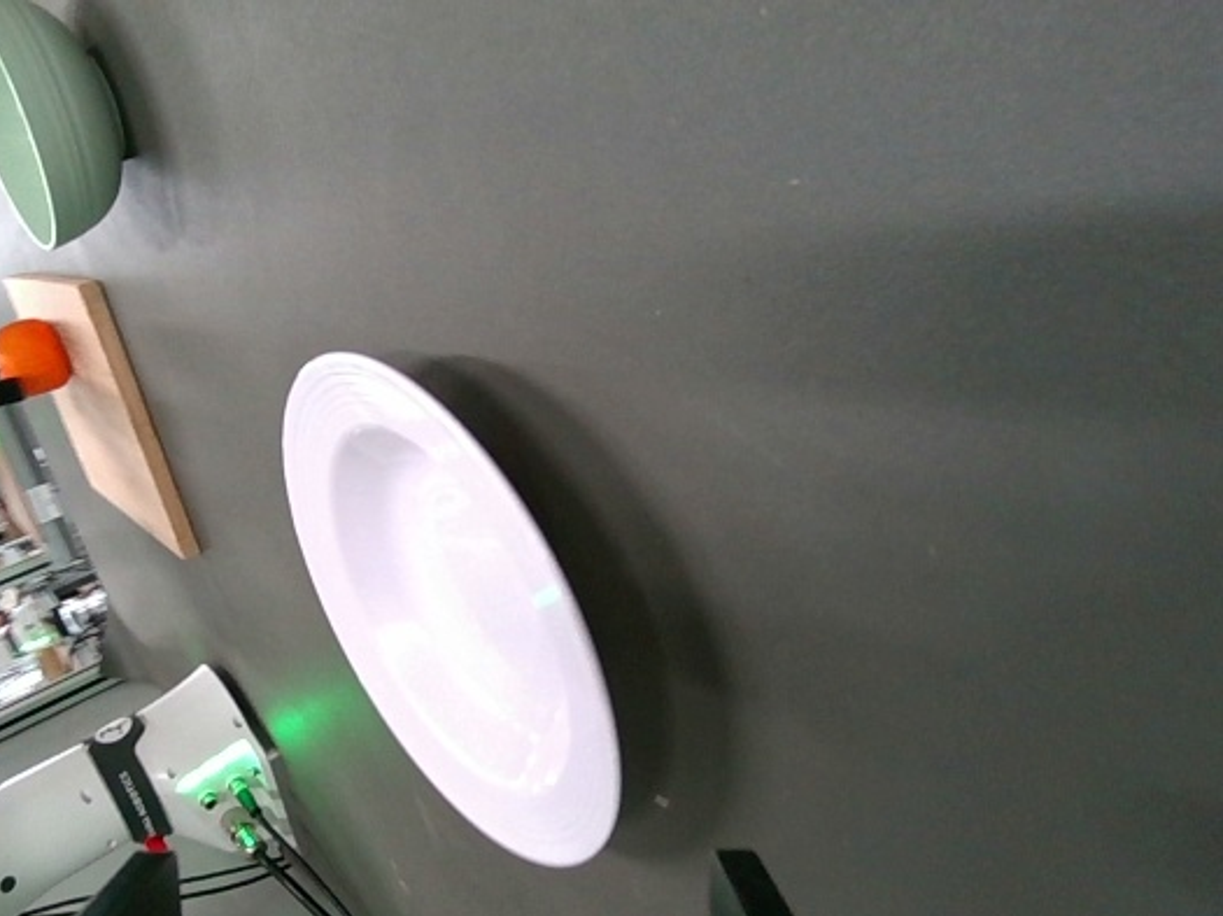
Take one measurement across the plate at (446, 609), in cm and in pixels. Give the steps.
Actual size ≈ 20.9 cm
Edge pixels: (316, 358), (586, 858)
Size in pixels = √((586 - 316)² + (858 - 358)²) = 568 px
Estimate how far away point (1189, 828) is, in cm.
18.0
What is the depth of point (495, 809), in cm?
38.8
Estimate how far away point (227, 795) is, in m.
0.901
